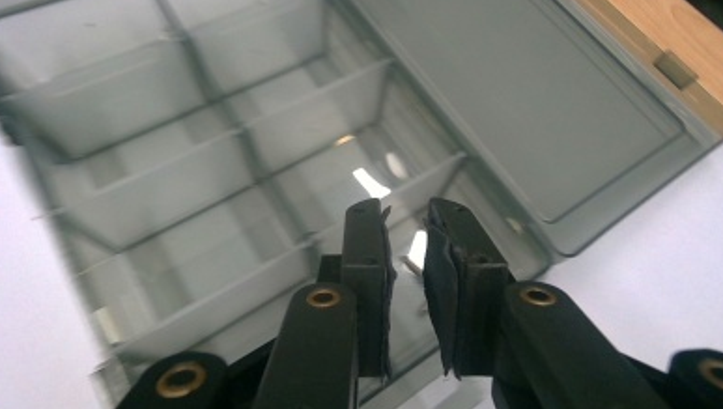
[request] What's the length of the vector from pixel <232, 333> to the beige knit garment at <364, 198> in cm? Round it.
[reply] Not in view
